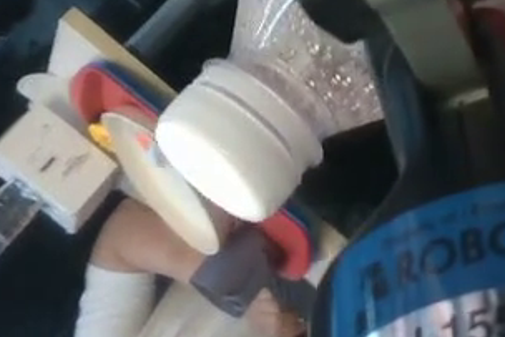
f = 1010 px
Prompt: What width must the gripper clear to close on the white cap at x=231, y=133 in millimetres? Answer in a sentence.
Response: The physical width of the white cap at x=231, y=133 comes out to 32 mm.

